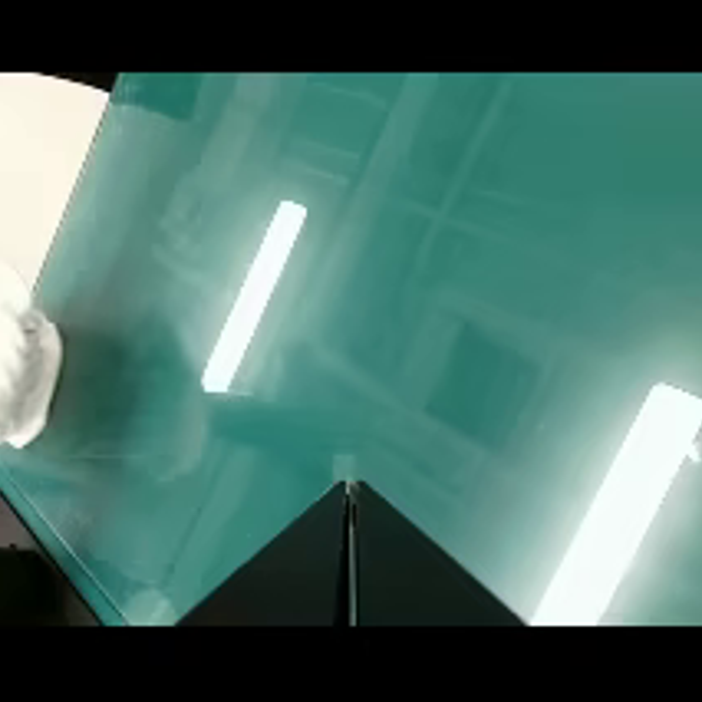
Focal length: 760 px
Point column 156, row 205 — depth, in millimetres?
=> 758 millimetres
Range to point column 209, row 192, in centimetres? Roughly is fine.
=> 71 centimetres
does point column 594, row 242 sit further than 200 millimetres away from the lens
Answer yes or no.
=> yes
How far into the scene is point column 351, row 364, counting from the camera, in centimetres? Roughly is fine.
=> 56 centimetres
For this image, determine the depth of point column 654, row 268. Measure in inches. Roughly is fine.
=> 17 inches
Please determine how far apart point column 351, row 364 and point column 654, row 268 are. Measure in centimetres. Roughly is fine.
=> 21 centimetres
